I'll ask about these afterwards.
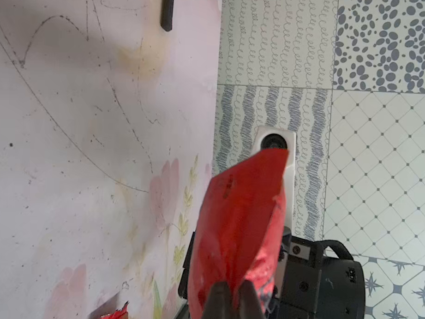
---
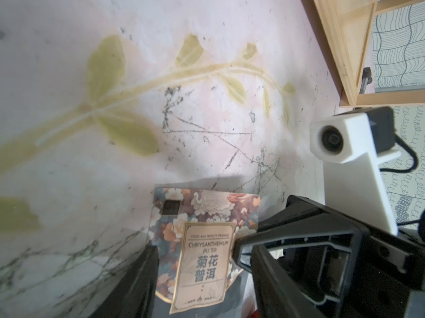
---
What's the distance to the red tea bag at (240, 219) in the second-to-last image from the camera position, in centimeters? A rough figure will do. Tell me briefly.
About 10 cm.
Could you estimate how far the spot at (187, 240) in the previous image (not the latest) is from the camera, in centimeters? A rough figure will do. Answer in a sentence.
The depth is 60 cm.
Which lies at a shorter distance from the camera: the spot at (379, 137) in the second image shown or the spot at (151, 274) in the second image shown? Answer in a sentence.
That's the spot at (151, 274) in the second image shown.
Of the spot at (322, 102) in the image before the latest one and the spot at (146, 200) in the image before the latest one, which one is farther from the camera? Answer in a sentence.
The spot at (322, 102) in the image before the latest one, it's more distant.
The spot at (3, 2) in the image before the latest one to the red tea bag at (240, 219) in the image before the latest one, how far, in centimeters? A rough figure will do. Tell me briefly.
Estimated: 20 cm.
